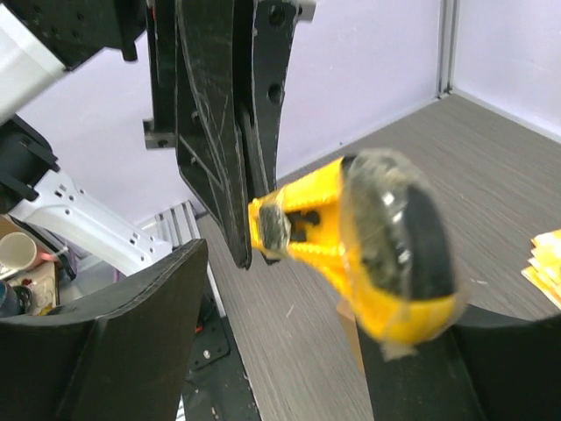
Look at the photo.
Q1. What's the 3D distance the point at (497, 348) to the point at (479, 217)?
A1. 620 millimeters.

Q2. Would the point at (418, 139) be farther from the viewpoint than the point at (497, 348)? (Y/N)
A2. Y.

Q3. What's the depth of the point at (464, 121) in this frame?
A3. 767 millimeters.

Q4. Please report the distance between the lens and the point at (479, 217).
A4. 586 millimeters.

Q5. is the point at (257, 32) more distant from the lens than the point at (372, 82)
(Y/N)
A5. N.

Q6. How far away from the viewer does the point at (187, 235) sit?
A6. 749 millimeters.

